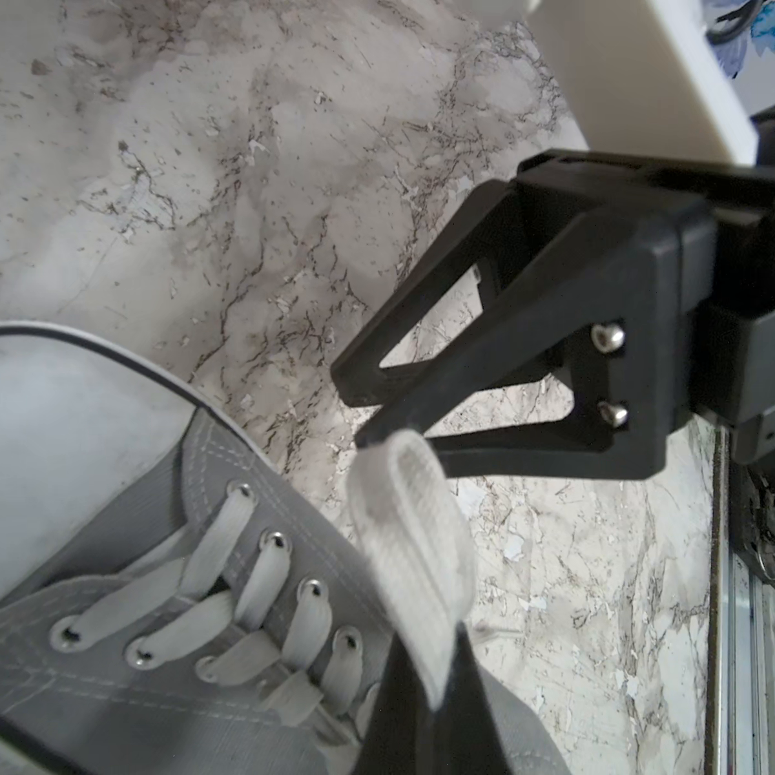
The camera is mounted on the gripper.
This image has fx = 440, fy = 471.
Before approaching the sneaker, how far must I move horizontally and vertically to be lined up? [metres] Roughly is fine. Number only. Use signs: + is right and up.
[-0.07, 0.00]
